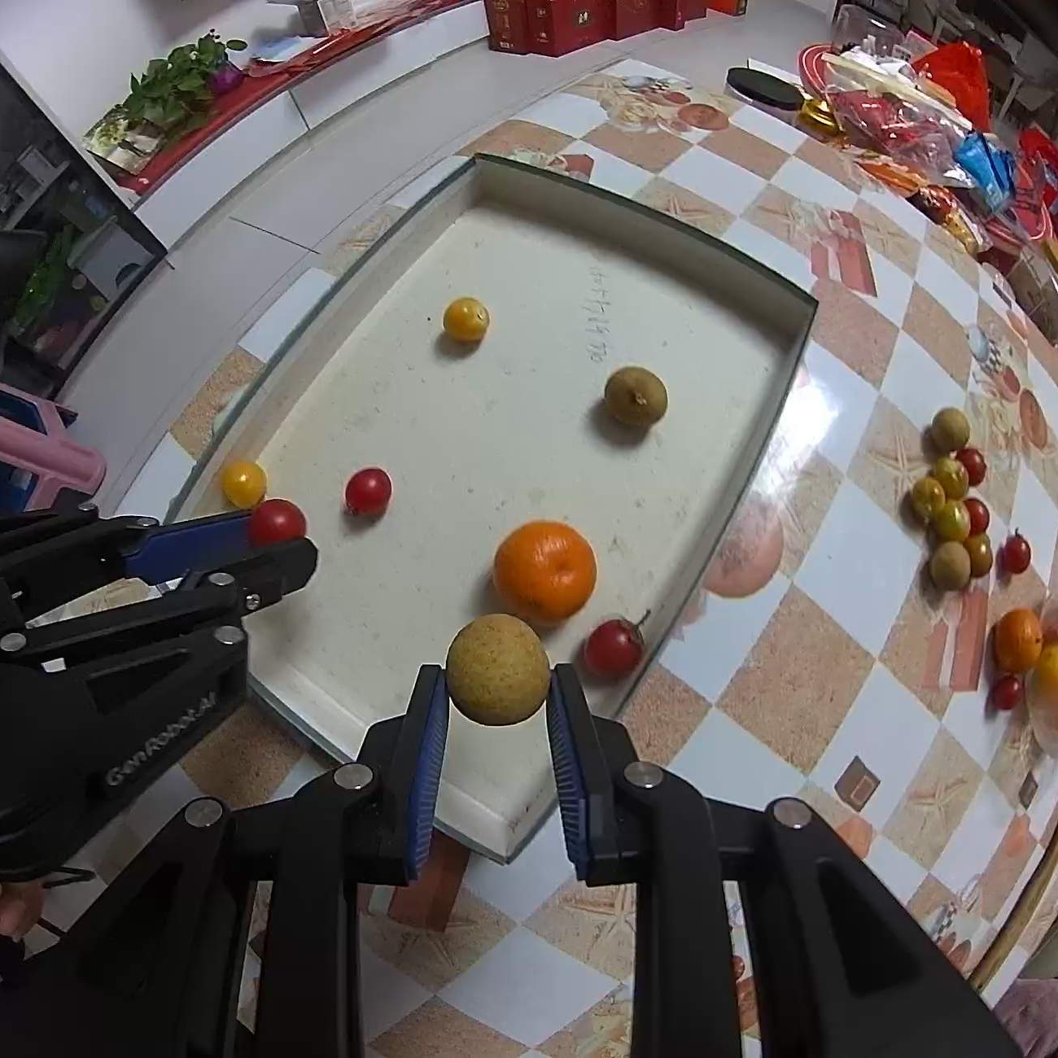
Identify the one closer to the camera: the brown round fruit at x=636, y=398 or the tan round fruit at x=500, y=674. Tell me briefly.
the tan round fruit

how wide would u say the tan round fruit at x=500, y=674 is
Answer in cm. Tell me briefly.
Approximately 2.4 cm.

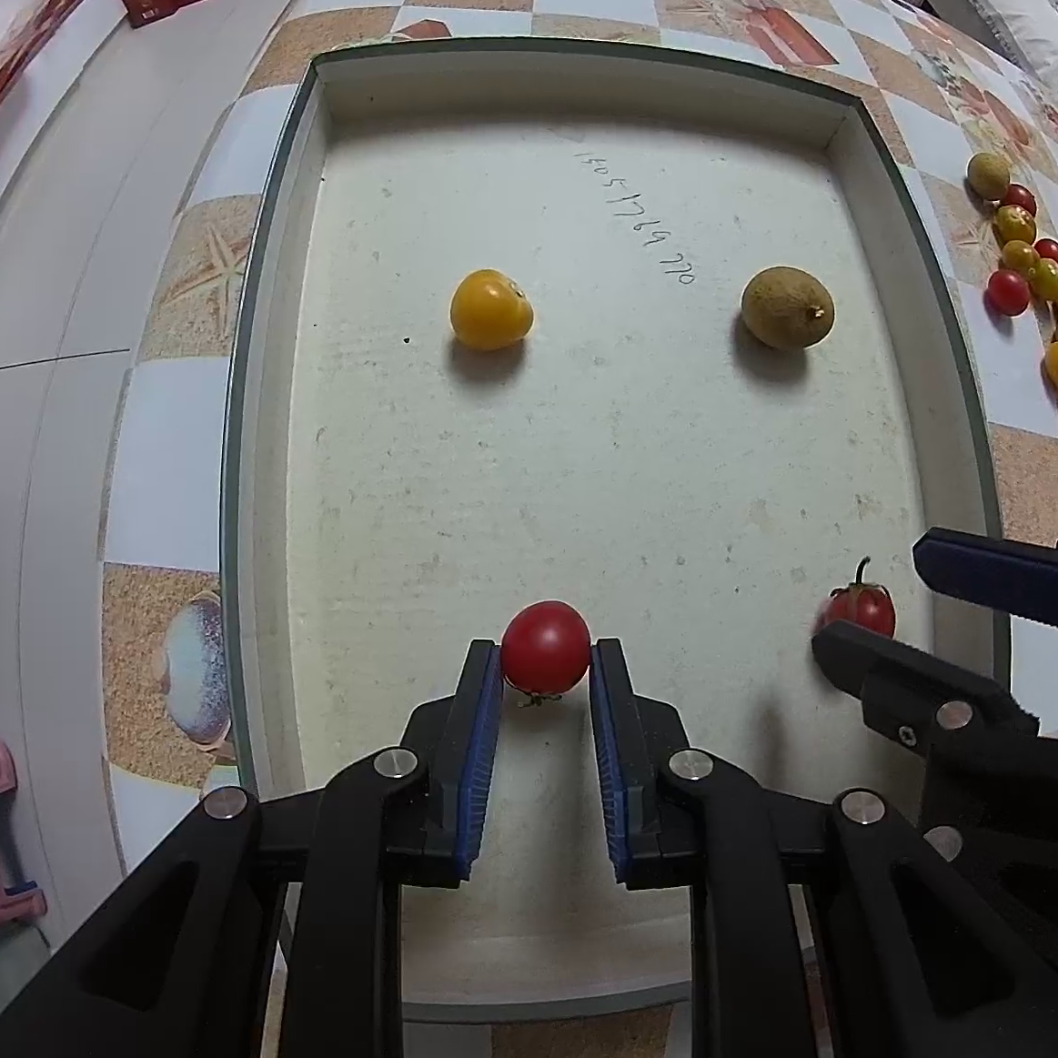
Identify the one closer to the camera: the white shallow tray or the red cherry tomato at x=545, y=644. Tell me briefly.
the red cherry tomato

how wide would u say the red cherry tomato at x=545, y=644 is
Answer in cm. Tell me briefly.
Approximately 1.9 cm.

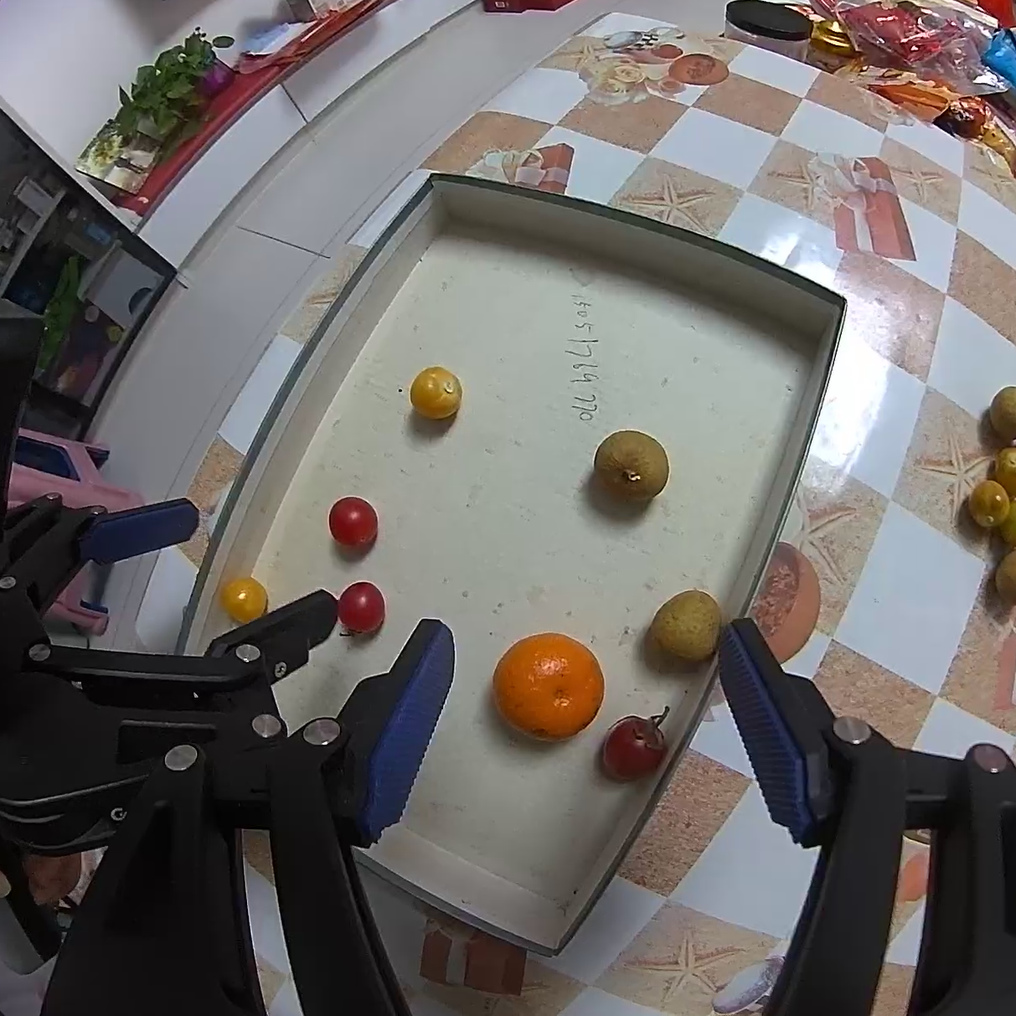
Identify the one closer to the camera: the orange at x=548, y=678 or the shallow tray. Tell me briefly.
the orange

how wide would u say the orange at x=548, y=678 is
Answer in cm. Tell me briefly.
Approximately 3.8 cm.

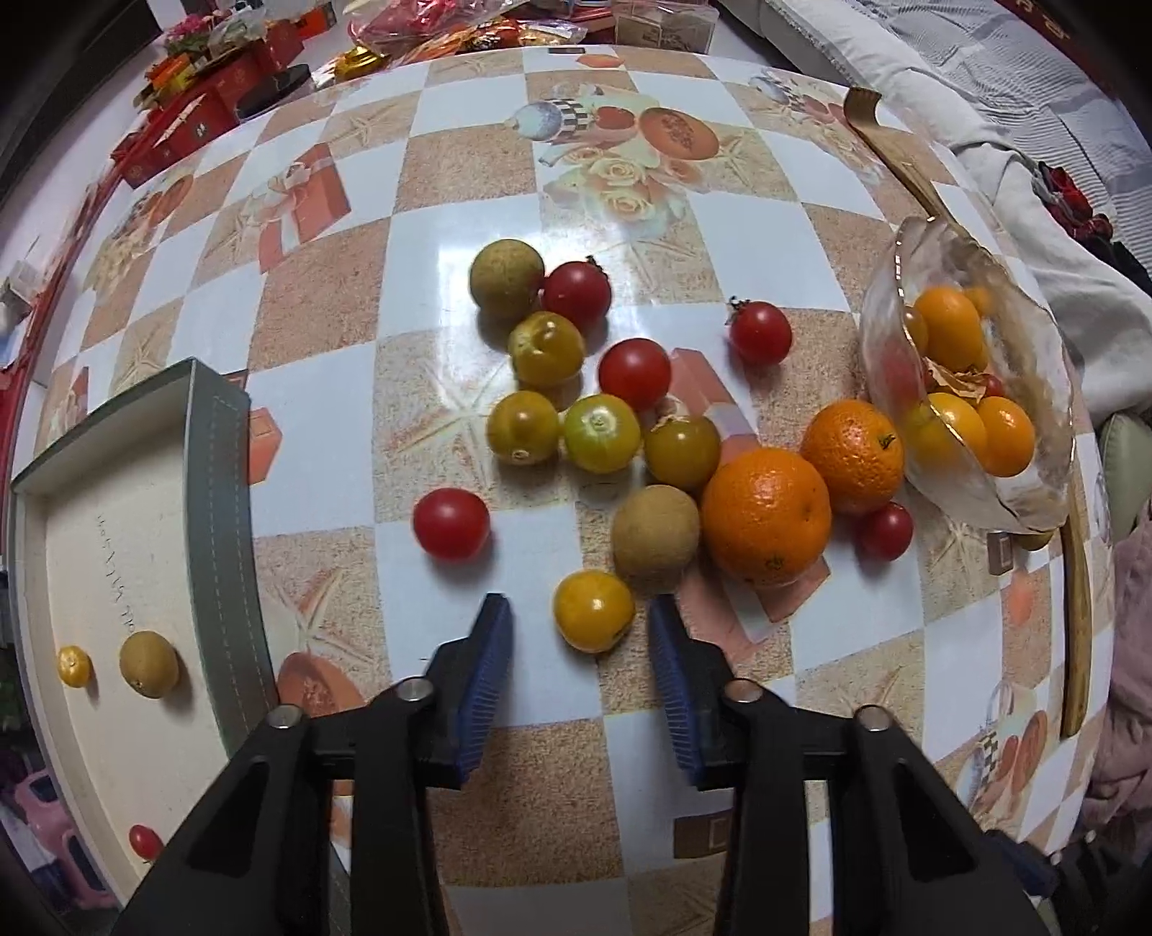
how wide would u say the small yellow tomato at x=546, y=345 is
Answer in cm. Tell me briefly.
Approximately 2.2 cm.

